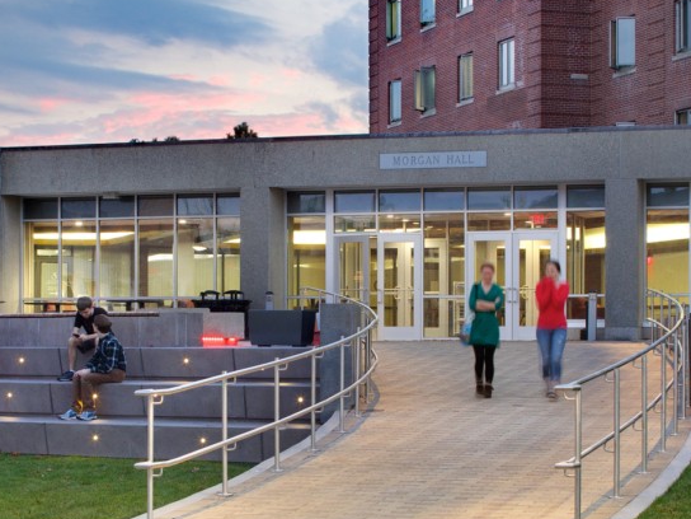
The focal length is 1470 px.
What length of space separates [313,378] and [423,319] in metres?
16.3

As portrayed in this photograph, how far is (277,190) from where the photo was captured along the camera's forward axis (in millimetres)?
31766

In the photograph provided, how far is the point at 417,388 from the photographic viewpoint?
64.6ft

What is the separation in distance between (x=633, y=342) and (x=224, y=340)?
893 cm

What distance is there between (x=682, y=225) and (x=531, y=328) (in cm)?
377

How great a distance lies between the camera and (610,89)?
40107mm

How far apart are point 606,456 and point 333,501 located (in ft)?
10.1

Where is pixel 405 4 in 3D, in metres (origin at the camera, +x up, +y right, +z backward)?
(8.38, 1.99, -48.02)

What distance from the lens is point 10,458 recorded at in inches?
702

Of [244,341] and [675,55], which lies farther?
[675,55]

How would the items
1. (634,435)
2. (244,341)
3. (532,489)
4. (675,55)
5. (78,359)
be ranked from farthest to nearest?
(675,55), (244,341), (78,359), (634,435), (532,489)

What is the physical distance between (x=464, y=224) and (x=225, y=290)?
17.9 feet

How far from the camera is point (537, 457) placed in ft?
46.2

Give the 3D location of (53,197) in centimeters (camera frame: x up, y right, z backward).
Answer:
(140, -665, -3321)

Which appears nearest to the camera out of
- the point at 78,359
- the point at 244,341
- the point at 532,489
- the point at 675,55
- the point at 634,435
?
the point at 532,489

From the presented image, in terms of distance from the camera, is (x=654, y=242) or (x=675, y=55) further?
(x=675, y=55)

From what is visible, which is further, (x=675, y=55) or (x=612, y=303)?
(x=675, y=55)

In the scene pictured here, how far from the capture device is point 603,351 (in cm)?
2520

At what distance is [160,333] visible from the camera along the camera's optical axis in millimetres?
21283

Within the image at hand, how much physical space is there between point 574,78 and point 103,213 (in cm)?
1445

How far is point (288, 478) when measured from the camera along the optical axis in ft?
43.8

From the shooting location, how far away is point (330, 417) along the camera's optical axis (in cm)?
1694

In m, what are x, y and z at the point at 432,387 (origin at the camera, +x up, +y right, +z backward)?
(-1.71, 1.17, -19.79)
